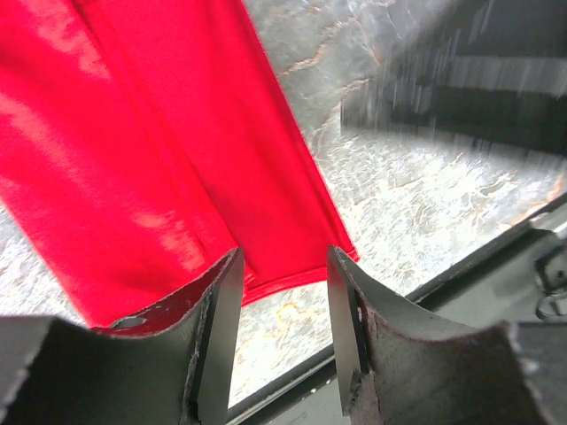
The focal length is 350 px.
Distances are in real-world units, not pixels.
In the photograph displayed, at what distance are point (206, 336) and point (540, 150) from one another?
0.353 ft

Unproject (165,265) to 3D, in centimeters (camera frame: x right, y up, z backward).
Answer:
(-6.9, -2.9, -19.4)

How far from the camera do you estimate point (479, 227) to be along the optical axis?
0.807 ft

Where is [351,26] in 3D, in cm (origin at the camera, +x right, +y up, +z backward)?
(3.7, 11.2, -20.5)

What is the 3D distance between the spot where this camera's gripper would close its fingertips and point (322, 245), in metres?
0.064

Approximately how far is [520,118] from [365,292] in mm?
69

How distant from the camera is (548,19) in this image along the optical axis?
9.1 centimetres

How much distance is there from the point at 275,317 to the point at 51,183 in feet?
0.478

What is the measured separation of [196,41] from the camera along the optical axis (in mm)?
182

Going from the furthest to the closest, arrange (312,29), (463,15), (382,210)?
(382,210) → (312,29) → (463,15)

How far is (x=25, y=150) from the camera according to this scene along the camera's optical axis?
16.8 cm

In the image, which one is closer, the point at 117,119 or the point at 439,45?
the point at 439,45

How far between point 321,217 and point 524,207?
161mm

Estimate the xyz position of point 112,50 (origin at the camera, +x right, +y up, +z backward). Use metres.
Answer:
(-0.090, 0.084, -0.175)

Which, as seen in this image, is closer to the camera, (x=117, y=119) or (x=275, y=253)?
(x=117, y=119)

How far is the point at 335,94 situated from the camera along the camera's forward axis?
0.209 m

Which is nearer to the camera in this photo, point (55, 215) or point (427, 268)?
point (55, 215)

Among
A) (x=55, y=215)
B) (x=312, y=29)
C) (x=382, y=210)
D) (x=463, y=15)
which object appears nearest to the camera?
(x=463, y=15)

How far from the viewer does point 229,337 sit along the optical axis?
11.2 centimetres

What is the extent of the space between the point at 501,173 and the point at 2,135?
29.9 centimetres

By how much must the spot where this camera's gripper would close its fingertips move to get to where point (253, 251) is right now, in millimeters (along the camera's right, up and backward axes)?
(-19, -3, -57)

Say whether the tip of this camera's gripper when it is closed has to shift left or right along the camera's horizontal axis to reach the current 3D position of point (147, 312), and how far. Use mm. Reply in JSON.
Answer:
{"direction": "left", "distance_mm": 32}

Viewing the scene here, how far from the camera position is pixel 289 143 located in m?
0.193

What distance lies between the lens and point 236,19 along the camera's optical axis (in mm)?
180

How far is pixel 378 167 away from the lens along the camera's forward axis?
222 millimetres

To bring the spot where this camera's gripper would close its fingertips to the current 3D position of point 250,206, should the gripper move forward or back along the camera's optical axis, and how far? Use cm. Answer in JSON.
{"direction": "forward", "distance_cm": 5.2}

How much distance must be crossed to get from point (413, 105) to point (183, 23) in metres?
0.131
